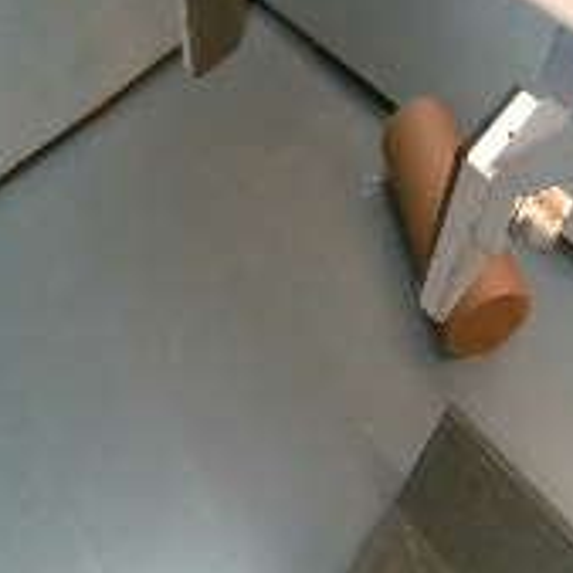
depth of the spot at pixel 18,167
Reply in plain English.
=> Seen from the camera, the spot at pixel 18,167 lies at a depth of 31.6 cm.
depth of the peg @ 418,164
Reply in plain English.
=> Seen from the camera, the peg @ 418,164 lies at a depth of 27.4 cm.
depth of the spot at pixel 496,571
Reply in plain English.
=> Seen from the camera, the spot at pixel 496,571 lies at a depth of 20.5 cm.
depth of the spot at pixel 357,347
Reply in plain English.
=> Seen from the camera, the spot at pixel 357,347 lies at a depth of 26.6 cm.
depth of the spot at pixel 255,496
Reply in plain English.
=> Seen from the camera, the spot at pixel 255,496 lies at a depth of 23.3 cm.
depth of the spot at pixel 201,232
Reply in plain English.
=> Seen from the camera, the spot at pixel 201,232 lies at a depth of 29.7 cm.
